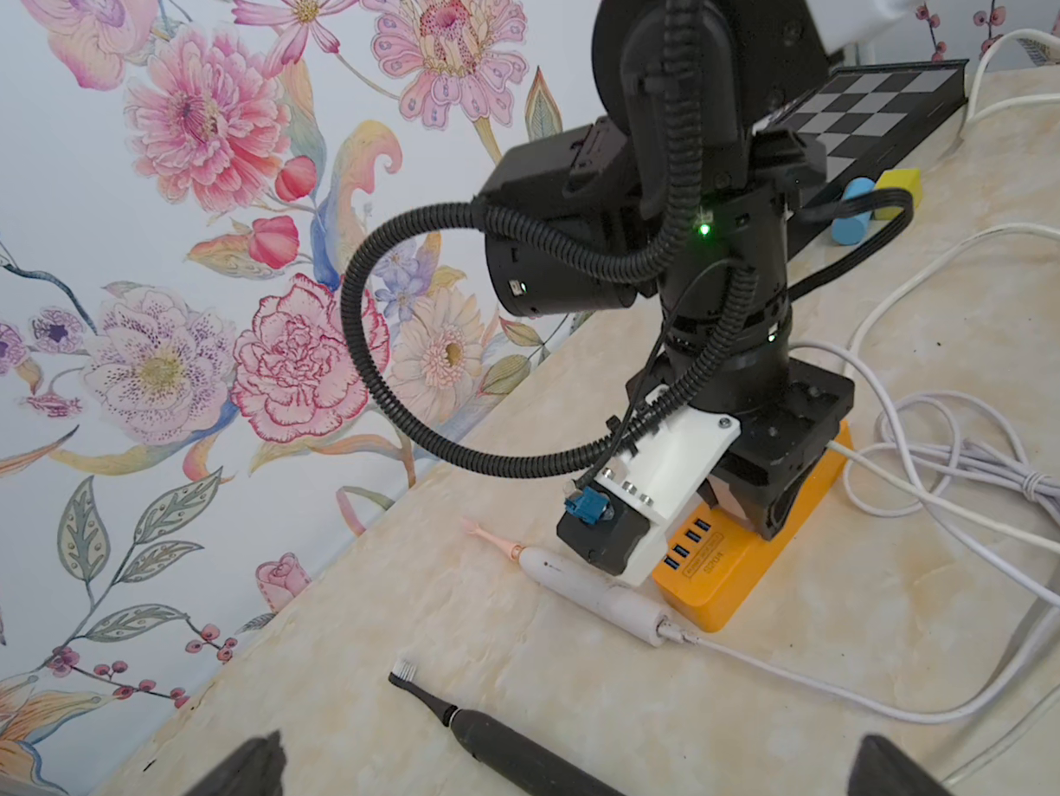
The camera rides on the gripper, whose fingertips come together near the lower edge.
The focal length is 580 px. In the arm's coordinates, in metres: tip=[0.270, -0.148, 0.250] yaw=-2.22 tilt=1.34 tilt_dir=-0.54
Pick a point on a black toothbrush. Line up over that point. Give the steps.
Black toothbrush: at (568, 789)
Going straight down, the gripper lands: below the image
Offset right in the image ≈ -0.107 m
Offset up in the image ≈ 0.082 m
Image right, in the arm's axes = (cos(yaw), sin(yaw)) = (cos(-2.22), sin(-2.22)) = (-0.605, -0.797)
Image up, in the arm's axes = (-sin(yaw), cos(yaw)) = (0.797, -0.605)
Move = offset right · image right + offset up · image up = -0.107 · (-0.605, -0.797) + 0.082 · (0.797, -0.605) = (0.130, 0.036) m
Goal = tip + move = (0.270, -0.148) + (0.130, 0.036) = (0.400, -0.112) m
Length of the move = √(0.130² + 0.036²) = 0.135 m
Already lined up (within 0.02 m)? 0.135 ≥ 0.02, so no
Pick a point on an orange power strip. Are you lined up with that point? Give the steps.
Orange power strip: at (711, 569)
Going straight down, the gripper lands: below the image
Offset right in the image ≈ -0.004 m
Offset up in the image ≈ 0.174 m
Image right, in the arm's axes = (cos(yaw), sin(yaw)) = (cos(-2.22), sin(-2.22)) = (-0.605, -0.797)
Image up, in the arm's axes = (-sin(yaw), cos(yaw)) = (0.797, -0.605)
Move = offset right · image right + offset up · image up = -0.004 · (-0.605, -0.797) + 0.174 · (0.797, -0.605) = (0.141, -0.102) m
Goal = tip + move = (0.270, -0.148) + (0.141, -0.102) = (0.411, -0.250) m
Length of the move = √(0.141² + (-0.102)²) = 0.174 m
Lined up (within 0.02 m)? 0.174 ≥ 0.02, so no
